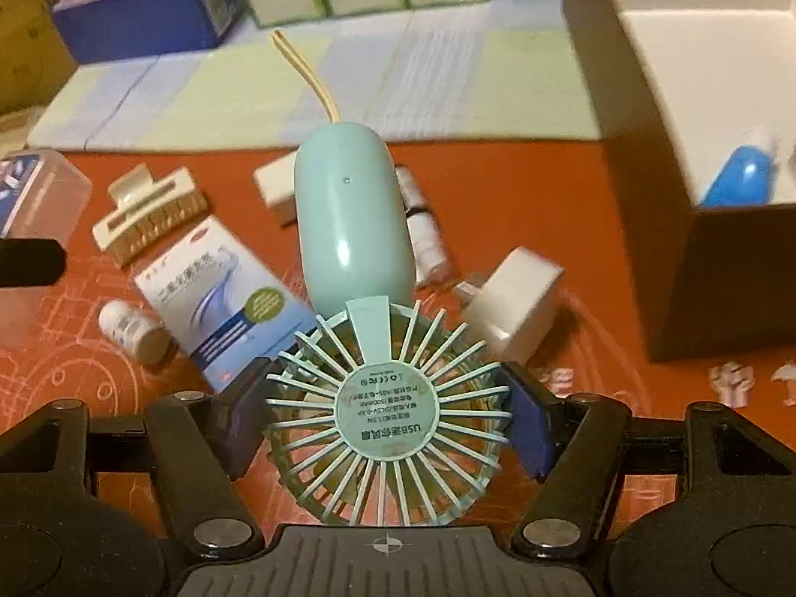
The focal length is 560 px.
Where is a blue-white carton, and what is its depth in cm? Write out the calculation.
Location: (231, 304)
Opposite edges: (175, 340), (266, 267)
Span in pixels = √((266 - 175)² + (340 - 267)²) = 117 px
Actual span ≈ 6.4 cm
Distance = focal length · actual span / span in pixels = 560 · 6.4 / 117 = 30.6 cm
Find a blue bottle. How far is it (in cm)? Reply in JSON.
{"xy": [737, 176], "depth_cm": 28.8}
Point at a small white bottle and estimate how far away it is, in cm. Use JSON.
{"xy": [133, 330], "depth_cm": 30.9}
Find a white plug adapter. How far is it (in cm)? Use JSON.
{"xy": [520, 304], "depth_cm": 24.6}
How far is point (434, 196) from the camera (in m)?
0.367
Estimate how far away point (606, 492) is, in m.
0.067
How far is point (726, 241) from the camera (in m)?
0.179
